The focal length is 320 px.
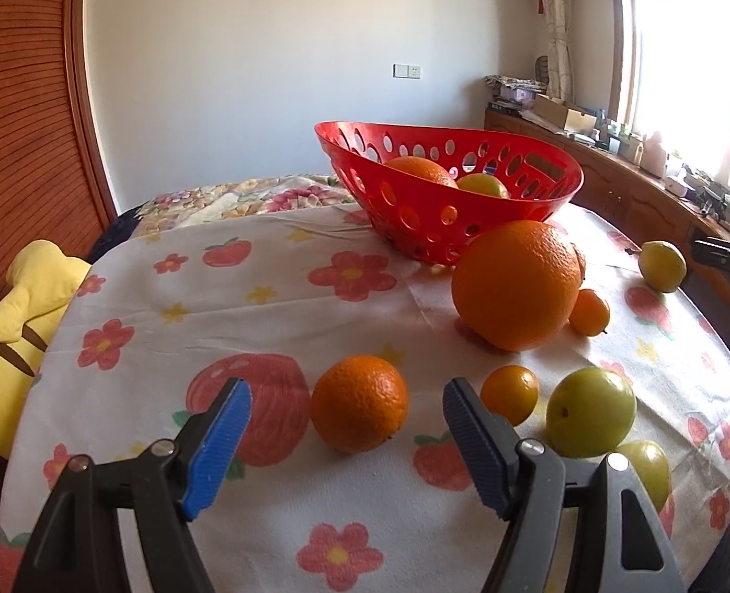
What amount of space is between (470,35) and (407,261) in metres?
2.119

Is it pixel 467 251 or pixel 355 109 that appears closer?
pixel 467 251

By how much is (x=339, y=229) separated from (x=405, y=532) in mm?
272

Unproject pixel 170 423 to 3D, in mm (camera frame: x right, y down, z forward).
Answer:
(-110, 73, 148)

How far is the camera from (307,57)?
1.422 meters

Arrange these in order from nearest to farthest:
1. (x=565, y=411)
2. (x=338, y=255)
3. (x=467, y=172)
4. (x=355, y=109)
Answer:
(x=565, y=411)
(x=338, y=255)
(x=467, y=172)
(x=355, y=109)

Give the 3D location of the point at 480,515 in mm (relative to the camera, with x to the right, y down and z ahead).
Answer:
(56, 103, 119)

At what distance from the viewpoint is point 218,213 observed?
0.923 meters

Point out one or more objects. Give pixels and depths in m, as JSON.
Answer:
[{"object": "small orange", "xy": [359, 403], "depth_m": 0.125}, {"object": "tiny orange", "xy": [589, 312], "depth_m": 0.196}, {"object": "big orange", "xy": [516, 283], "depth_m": 0.157}, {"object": "flowery cloth", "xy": [267, 307], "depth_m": 0.227}, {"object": "red basket", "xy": [448, 197], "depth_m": 0.182}]

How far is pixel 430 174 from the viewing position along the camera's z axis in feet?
0.804

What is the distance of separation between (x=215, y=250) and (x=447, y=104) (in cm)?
202.7

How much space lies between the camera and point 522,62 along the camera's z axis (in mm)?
1601

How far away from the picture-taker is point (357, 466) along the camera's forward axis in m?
0.141

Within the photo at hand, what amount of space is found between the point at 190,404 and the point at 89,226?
0.974 metres

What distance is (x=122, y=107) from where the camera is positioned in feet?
4.080

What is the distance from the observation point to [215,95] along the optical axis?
4.667 ft

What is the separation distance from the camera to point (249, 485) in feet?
0.421

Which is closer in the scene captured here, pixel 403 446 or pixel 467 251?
pixel 403 446
